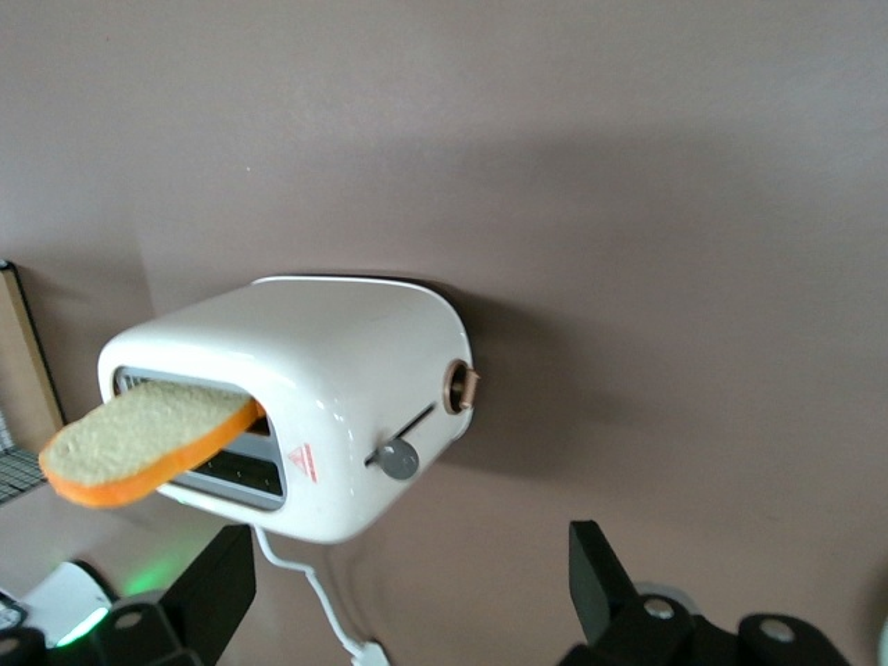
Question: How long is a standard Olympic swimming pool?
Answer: An Olympic swimming pool is 50 metres long.

Question: How much more must the gripper move forward for its fingers to be level with the toaster at 347,375? Use centimeters. Digits only.
Answer: 14.1

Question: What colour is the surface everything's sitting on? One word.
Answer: Beige

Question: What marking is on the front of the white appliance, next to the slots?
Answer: A small red warning triangle with text

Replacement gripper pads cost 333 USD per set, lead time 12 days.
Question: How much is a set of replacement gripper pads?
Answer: A set of replacement gripper pads costs 333 USD.

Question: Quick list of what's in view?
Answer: Toaster, bread slice, white cable, black gripper fingers

Question: Shift needed to aim at the toaster at 347,375, excluding any forward motion? Use centimeters. Digits only. Use signs: + is right and up.
Answer: -4.7, 1.3

